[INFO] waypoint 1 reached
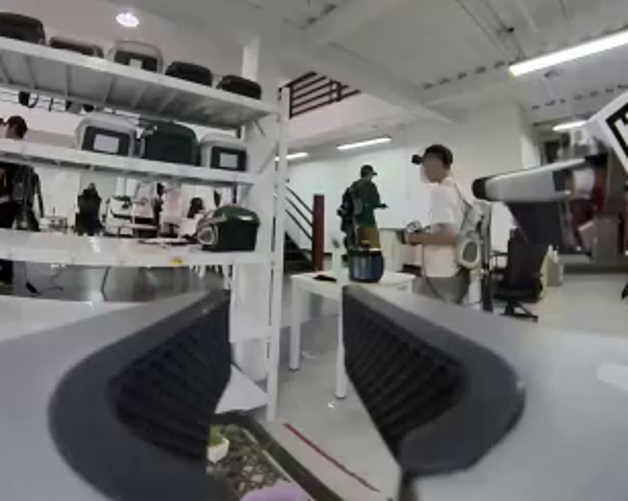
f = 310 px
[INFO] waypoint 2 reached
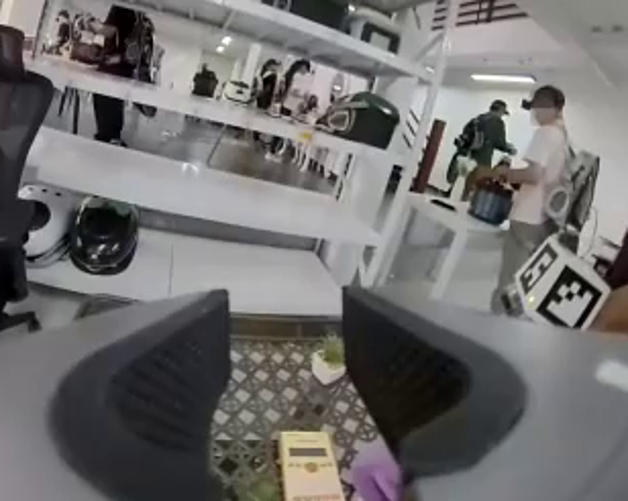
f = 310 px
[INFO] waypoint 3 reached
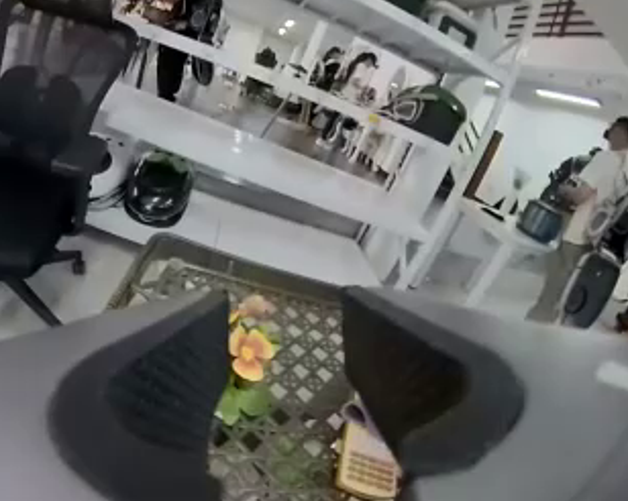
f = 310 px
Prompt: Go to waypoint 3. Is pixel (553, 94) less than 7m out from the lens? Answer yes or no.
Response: Yes.

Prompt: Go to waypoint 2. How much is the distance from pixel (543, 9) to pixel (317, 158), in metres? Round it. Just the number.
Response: 3.5

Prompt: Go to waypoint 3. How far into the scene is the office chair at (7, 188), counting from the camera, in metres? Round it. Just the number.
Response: 0.6

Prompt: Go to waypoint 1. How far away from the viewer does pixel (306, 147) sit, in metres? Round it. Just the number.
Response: 6.1

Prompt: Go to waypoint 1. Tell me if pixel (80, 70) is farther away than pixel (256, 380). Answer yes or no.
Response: No.

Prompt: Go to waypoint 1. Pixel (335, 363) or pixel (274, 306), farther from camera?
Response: pixel (335, 363)

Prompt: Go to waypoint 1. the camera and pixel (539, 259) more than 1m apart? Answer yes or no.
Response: Yes.

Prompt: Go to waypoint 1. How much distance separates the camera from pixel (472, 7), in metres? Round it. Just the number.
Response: 1.8

